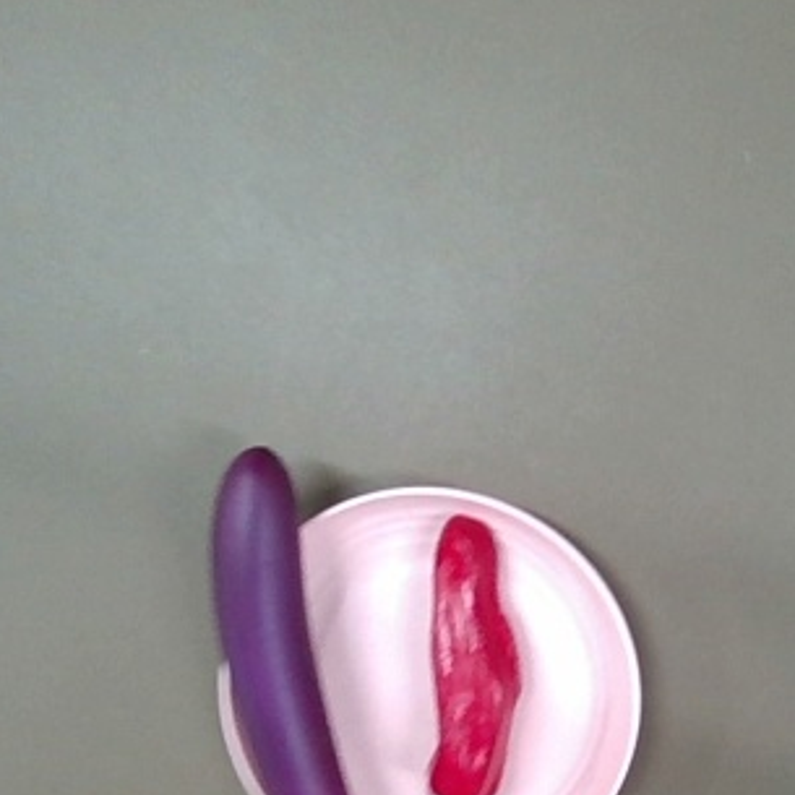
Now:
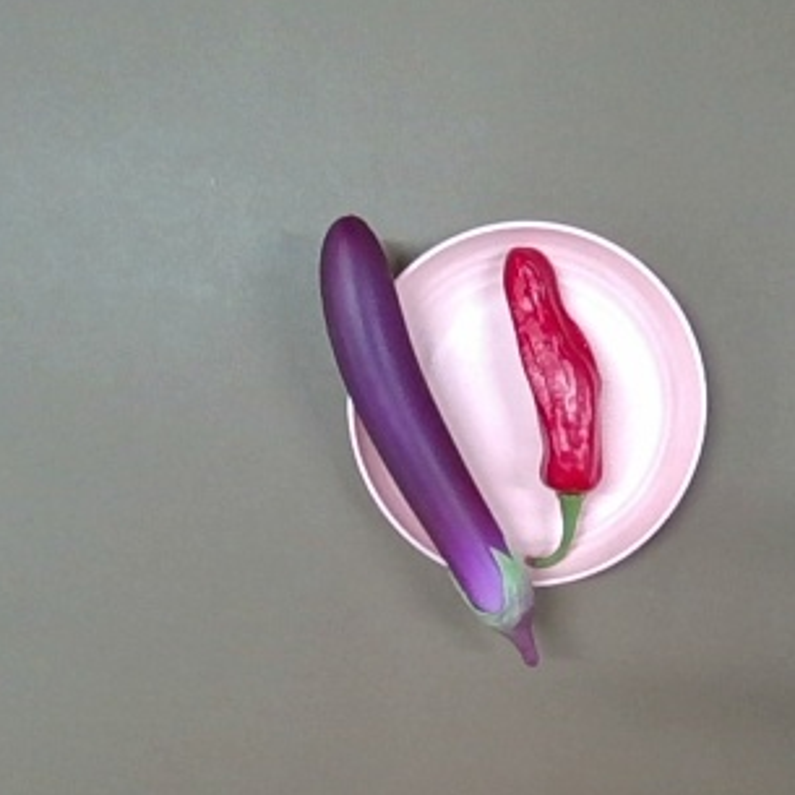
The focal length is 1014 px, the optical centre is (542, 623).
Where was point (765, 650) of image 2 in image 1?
out of view
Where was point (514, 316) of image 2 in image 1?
[437, 593]
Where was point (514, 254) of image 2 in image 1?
[455, 523]
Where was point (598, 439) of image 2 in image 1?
[502, 748]
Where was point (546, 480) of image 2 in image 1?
[430, 783]
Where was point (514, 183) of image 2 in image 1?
[480, 436]
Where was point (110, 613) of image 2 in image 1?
out of view
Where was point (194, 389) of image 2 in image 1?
[68, 567]
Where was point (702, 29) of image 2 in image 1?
[734, 322]
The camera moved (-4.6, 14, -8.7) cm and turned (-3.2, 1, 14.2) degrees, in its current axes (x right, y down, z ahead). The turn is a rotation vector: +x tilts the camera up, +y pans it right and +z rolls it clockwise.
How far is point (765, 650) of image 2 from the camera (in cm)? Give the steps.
Same point in image 1: out of view, so can't triangulate
Estimated depth ~ 61.9 cm
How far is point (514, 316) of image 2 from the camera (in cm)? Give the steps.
Same point in image 1: (437, 593)
Lens distortion: small
Without the rotation = (437, 593) rotated by (3.2, -1, -14.2) degrees = (408, 566)
Parallax in y = 566 - 316 = 250 px
Pixels from centre = 566 - 623 = -57 px
Depth = (focal length * move down - pixels from centre * move ahead) / parallax = (1014 * 14 - (-57) * (-8.7)) / 250 = (14196 - 495.9) / 250 = 13700.1 / 250 = 54.8 cm
